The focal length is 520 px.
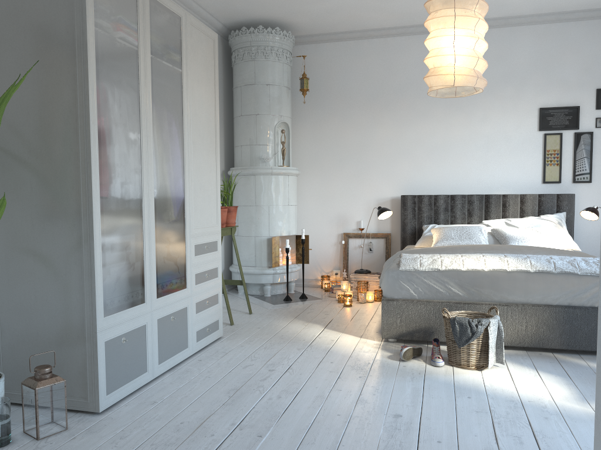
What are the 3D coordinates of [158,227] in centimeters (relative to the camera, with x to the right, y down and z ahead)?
(-95, -5, 348)

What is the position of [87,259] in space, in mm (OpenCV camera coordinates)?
(-985, 114, 2403)

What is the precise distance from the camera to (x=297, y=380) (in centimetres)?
289

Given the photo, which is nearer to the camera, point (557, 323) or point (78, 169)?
point (78, 169)

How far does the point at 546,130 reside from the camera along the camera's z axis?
17.2 feet

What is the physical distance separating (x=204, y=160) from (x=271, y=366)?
1428 millimetres

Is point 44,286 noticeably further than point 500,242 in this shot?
No

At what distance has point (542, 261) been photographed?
3423 millimetres

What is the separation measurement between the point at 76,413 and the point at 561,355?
2.87m

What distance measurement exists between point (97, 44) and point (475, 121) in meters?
3.70

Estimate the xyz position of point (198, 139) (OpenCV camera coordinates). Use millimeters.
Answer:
(-670, -625, 3404)

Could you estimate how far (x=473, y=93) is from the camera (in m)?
2.94

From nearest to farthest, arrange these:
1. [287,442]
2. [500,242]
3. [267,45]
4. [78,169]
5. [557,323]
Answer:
[287,442] → [78,169] → [557,323] → [500,242] → [267,45]

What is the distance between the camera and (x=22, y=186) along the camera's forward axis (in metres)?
2.47

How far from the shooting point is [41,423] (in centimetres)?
220

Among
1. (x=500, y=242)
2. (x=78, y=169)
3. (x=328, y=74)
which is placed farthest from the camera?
(x=328, y=74)

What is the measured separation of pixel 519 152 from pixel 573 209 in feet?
2.53

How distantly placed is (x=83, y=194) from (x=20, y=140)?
0.43m

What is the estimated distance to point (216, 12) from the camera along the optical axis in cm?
503

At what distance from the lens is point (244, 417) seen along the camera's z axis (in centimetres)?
241

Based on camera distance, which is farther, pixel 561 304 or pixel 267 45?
pixel 267 45

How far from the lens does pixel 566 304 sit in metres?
3.32

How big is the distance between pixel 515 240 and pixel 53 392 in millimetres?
3856
